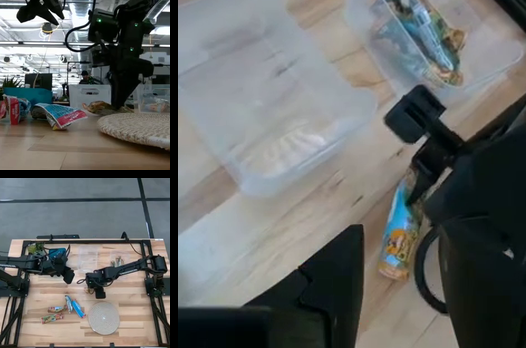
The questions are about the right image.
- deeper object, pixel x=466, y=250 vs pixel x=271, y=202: pixel x=271, y=202
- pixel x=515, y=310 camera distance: 5.9 cm
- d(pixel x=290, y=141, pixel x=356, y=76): 11.9 cm
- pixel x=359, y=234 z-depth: 9.8 cm
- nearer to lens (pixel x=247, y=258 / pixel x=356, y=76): pixel x=247, y=258
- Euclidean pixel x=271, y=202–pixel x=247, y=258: 5.5 cm
